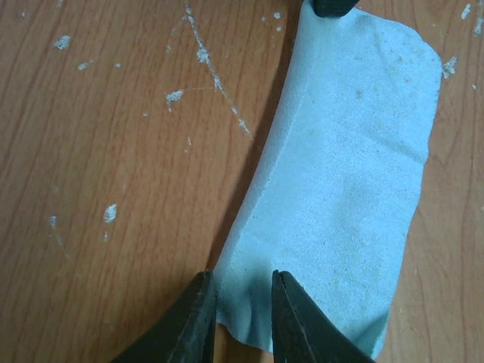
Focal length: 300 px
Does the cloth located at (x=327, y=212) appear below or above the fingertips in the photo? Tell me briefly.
The cloth located at (x=327, y=212) appears above the fingertips in the photo.

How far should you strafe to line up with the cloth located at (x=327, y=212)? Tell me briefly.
Estimate: 31 mm right.

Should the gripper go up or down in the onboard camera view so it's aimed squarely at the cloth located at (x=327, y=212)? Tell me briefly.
Move up in the image.

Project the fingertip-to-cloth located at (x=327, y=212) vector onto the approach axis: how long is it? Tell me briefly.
Looks like 23 mm.

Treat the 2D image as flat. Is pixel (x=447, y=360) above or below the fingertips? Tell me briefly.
Pixel (x=447, y=360) appears below the fingertips in the 2D image.

